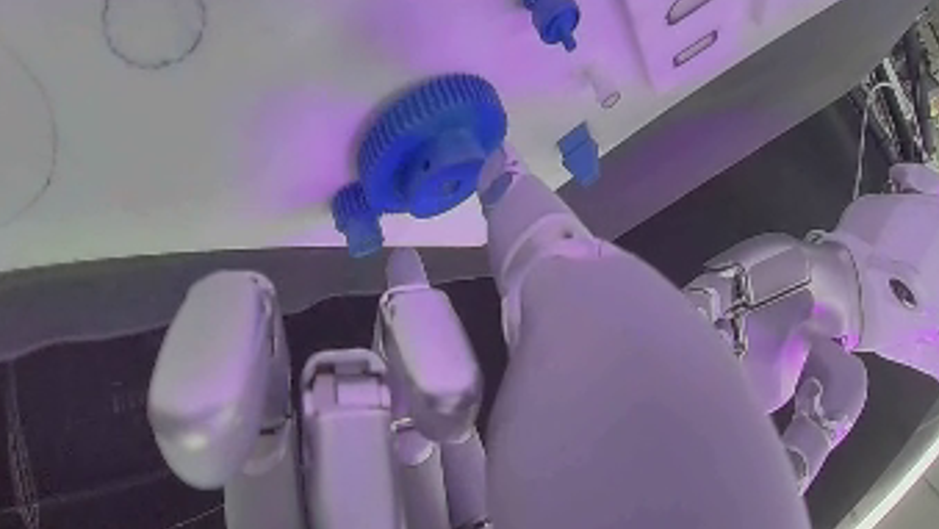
How about the blue toothed wheel at (427,153), does it exceed 1.2 inches across?
yes
Estimate the distance between the camera and the blue toothed wheel at (427,153). Measure in inches.
4.9 inches
